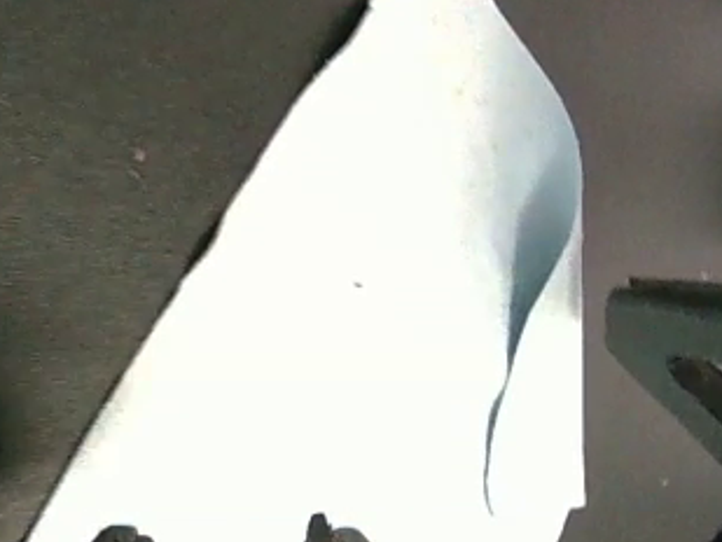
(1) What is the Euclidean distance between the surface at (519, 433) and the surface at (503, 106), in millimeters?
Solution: roughly 68 millimeters
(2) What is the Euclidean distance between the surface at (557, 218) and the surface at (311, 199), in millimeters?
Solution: roughly 80 millimeters
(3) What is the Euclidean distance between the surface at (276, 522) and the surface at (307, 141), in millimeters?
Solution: roughly 57 millimeters
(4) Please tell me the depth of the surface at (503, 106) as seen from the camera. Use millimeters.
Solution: roughly 179 millimeters
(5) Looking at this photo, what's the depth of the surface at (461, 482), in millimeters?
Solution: roughly 182 millimeters
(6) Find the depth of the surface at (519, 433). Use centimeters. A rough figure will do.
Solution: roughly 20 centimeters
